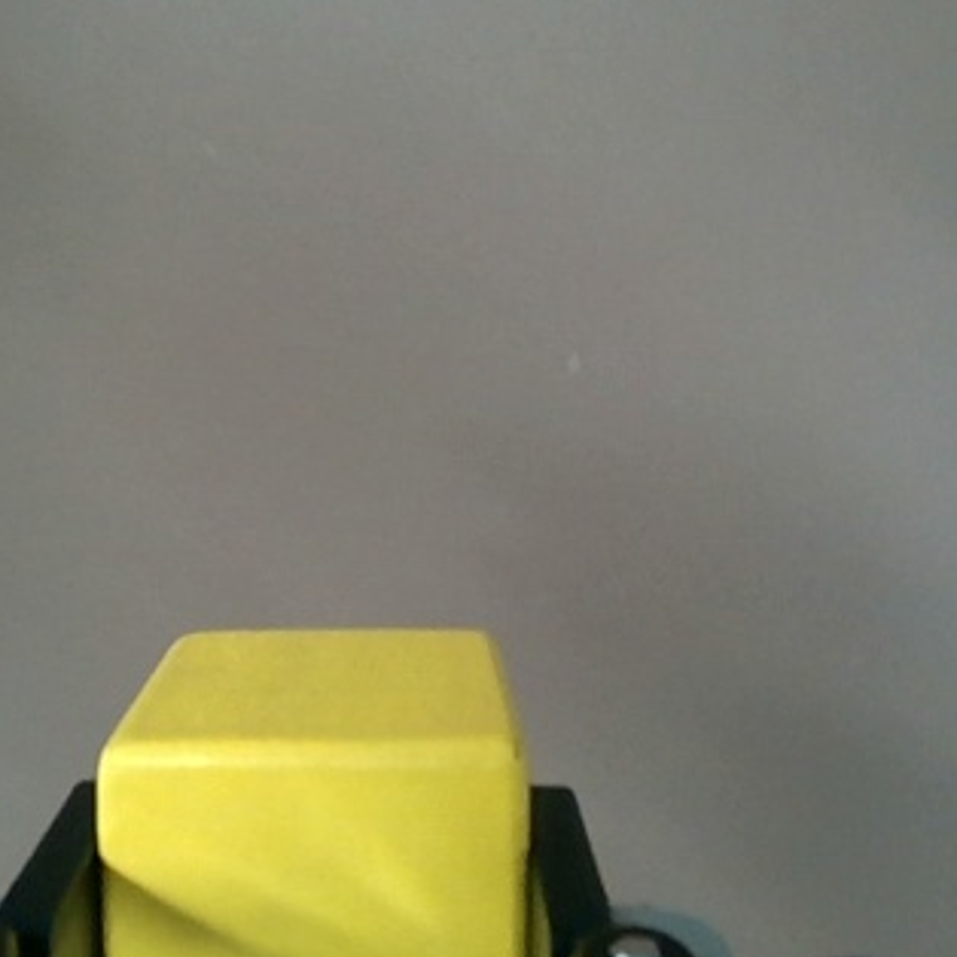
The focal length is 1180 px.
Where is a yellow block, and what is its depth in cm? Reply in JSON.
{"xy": [312, 790], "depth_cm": 13.5}
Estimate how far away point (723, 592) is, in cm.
50.9
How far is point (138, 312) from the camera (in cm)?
51.1
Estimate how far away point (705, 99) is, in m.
0.458
